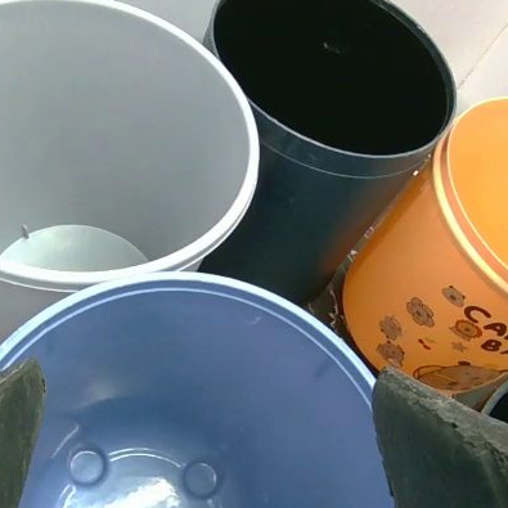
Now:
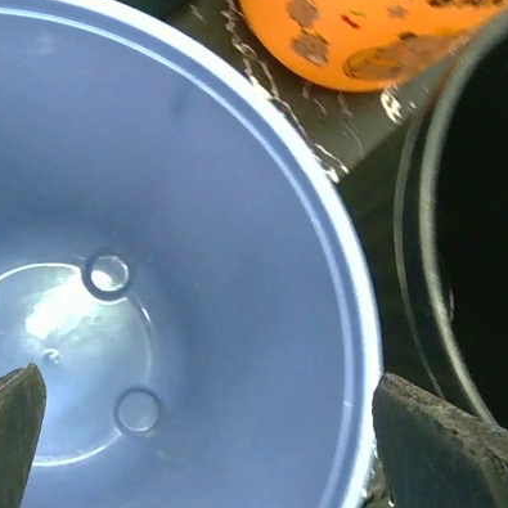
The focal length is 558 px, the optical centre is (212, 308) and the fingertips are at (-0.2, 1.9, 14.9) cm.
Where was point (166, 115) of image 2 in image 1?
[308, 376]
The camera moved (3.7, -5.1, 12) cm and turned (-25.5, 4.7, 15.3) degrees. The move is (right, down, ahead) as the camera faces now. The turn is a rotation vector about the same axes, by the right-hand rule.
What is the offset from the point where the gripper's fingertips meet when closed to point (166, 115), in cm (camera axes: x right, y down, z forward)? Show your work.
In image 1: (308, 376)
Lens distortion: small
Without the rotation = (308, 376) rotated by (25.5, -4.7, -15.3) degrees = (246, 101)
Parallax in x = 246 - 166 = 80 px
Pixels from centre = 246 - 212 = 34 px
Depth = (focal length × move right - pixels from centre × move ahead) / parallax = (558 × 3.7 - 34 × 12) / 80 = (2064.6 - 408) / 80 = 1656.6 / 80 = 20.7 cm
Right of the camera = (x - centre x) × depth / focal length = (166 - 212) × 20.7 / 558 = -1.7 cm
Down from the camera = (y - centre y) × depth / focal length = (115 - 308) × 20.7 / 558 = -7.2 cm
From the fingertips = (right, down, depth) - fingertips = (-1.7, -7.2, 20.7) - (-0.2, 1.9, 14.9) = (-1.5, -9.1, 5.8) cm
Between the fingers? no
